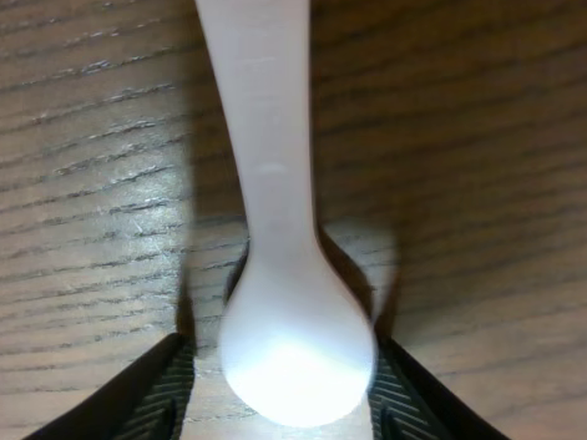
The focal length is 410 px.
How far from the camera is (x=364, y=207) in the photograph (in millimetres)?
77

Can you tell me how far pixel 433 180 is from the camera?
7.4 centimetres

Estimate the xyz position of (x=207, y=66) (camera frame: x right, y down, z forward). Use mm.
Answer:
(-14, -25, 65)

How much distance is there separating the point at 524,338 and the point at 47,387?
0.121 meters

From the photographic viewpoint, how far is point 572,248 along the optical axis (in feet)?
0.263

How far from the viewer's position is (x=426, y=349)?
9.5 cm

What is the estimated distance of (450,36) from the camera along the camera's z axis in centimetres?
6.2

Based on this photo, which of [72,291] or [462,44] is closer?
[462,44]

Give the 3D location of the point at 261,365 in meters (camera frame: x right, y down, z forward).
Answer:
(-0.007, 0.032, 0.088)

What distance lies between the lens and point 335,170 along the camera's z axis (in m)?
0.074

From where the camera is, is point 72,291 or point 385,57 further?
point 72,291

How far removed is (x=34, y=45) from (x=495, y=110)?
77 mm

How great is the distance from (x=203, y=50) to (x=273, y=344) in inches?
2.30

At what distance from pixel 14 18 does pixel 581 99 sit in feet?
0.302

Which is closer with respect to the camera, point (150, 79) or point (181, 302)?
point (150, 79)

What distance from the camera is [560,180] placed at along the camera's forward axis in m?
0.073

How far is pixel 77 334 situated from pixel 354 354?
2.63 inches

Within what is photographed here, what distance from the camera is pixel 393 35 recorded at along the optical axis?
0.205 feet

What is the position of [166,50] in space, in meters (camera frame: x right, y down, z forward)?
(-0.021, -0.027, 0.064)

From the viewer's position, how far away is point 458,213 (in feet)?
0.254

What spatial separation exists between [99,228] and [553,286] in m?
0.094
